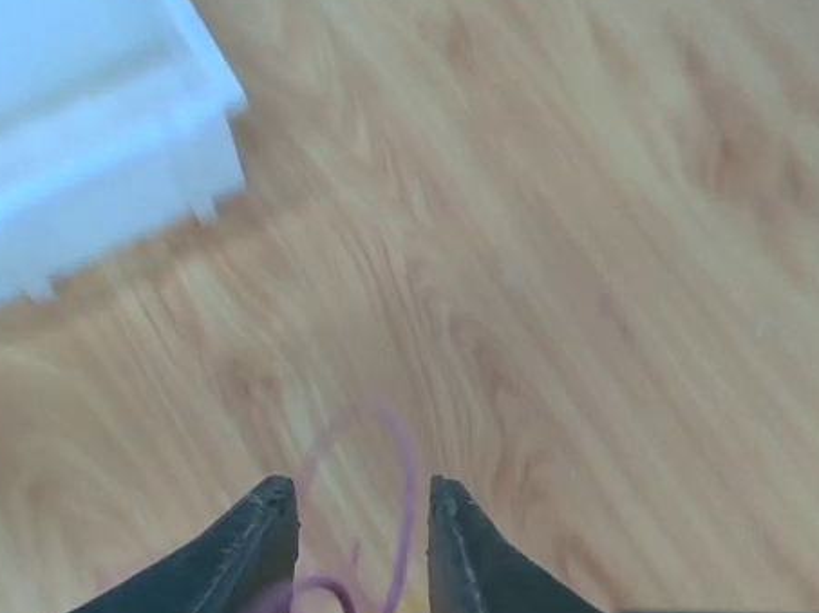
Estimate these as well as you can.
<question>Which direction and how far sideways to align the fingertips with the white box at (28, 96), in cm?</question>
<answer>Best guess: 18.3 centimetres to the left.</answer>
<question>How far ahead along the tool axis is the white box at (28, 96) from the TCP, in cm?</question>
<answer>It's 30.2 centimetres.</answer>
